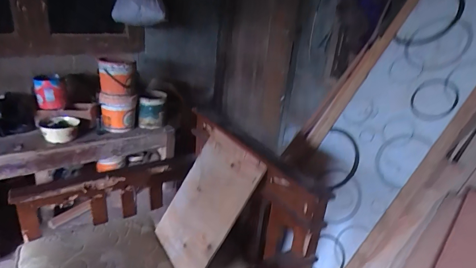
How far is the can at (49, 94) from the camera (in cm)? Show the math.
Endpoints: (49, 75), (49, 109)
Physical span ≈ 17.9 cm
Span in pixels = 109 - 75 = 34 px
Focal length ≈ 320 px
Depth = focal length * physical span / span in pixels = 320 * 17.9 / 34 = 168.5 cm
